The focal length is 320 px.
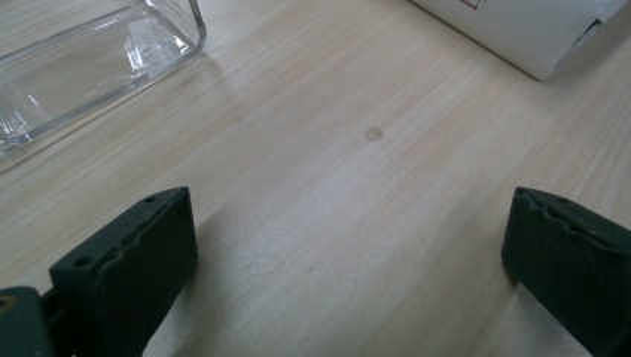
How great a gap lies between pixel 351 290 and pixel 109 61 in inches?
5.15

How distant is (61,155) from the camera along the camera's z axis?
0.368 ft

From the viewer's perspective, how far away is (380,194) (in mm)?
107

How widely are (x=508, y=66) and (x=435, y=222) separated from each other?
81 mm

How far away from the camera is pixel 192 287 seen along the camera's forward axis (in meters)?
0.093

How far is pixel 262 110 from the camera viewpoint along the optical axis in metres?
0.122

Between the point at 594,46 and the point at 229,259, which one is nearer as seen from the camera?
the point at 229,259

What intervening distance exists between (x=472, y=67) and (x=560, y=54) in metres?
0.029

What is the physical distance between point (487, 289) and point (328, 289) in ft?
0.152

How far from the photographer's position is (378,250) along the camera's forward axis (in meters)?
0.098

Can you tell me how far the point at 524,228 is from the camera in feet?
0.254

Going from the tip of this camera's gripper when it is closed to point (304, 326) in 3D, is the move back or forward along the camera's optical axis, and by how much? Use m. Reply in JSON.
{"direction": "back", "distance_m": 0.025}

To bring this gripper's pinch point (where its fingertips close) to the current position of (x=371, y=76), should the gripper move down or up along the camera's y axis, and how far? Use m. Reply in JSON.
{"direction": "up", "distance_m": 0.049}

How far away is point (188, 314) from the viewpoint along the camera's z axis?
0.294 ft

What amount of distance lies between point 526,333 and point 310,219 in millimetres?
68

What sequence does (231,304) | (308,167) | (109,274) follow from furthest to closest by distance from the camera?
(308,167) → (231,304) → (109,274)

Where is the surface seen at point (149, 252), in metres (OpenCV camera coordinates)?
(-0.035, 0.015, 0.067)

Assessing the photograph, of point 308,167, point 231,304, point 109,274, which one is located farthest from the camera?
point 308,167

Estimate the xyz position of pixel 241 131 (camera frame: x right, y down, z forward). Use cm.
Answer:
(-2.7, -1.7, 11.7)

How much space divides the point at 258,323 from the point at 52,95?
0.384 ft

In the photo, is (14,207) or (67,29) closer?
(14,207)

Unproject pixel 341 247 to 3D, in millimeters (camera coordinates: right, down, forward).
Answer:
(8, 21, 99)

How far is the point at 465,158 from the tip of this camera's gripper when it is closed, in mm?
45

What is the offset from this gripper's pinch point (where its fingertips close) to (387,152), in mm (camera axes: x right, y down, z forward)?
(16, -17, 1)

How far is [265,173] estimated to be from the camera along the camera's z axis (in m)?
0.110

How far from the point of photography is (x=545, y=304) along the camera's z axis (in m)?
0.072
